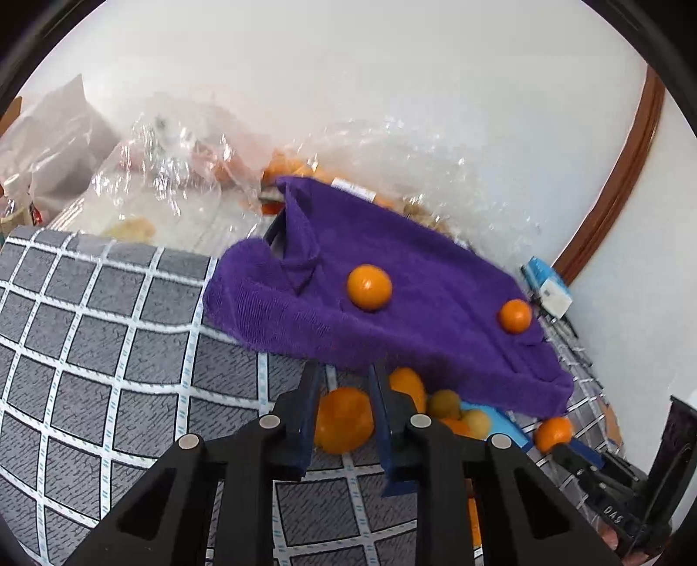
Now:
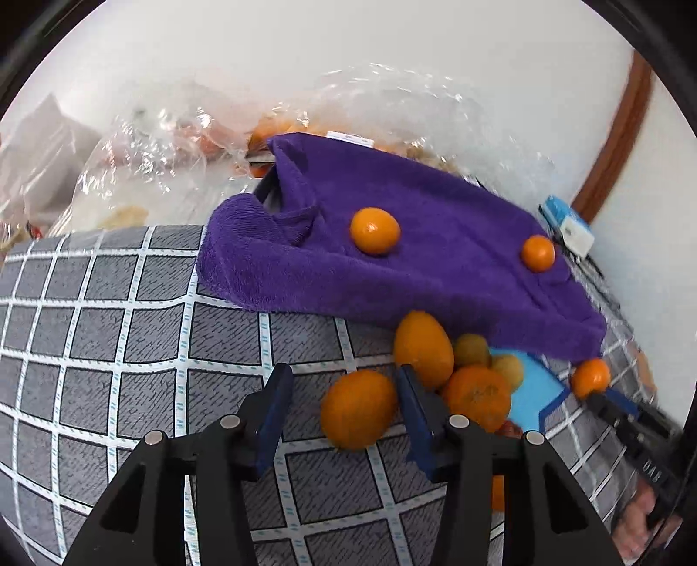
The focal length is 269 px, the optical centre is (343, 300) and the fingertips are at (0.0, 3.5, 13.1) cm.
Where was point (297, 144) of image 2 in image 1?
[306, 189]
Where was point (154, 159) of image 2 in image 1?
[169, 177]
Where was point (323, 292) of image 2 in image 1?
[321, 342]
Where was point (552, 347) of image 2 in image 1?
[520, 403]
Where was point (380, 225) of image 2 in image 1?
[374, 283]
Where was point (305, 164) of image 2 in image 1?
[310, 211]
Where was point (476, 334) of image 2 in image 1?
[450, 390]
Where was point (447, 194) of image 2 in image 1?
[437, 255]
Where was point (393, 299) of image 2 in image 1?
[382, 355]
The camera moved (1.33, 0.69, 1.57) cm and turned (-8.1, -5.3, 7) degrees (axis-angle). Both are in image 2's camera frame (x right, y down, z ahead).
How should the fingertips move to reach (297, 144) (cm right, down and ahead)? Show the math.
Same point in image 1: (306, 189)
Lens distortion: too large to triangulate
Estimated depth ≈ 23.3 cm
Right of the camera ≈ -4.6 cm
Down from the camera ≈ -15.6 cm
From the fingertips = (right, down, depth) - fingertips = (-4.6, -15.6, 23.3) - (0.0, 3.5, 13.1) = (-4.6, -19.1, 10.2) cm
Would the fingertips close on that exact spot? no
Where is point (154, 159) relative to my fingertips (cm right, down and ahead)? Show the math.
Same point in image 1: (169, 177)
Lens distortion: too large to triangulate
Estimated depth ≈ 17.2 cm
Right of the camera ≈ -17.0 cm
Down from the camera ≈ -12.7 cm
From the fingertips = (right, down, depth) - fingertips = (-17.0, -12.7, 17.2) - (0.0, 3.5, 13.1) = (-17.0, -16.2, 4.1) cm
Would the fingertips close on that exact spot? no
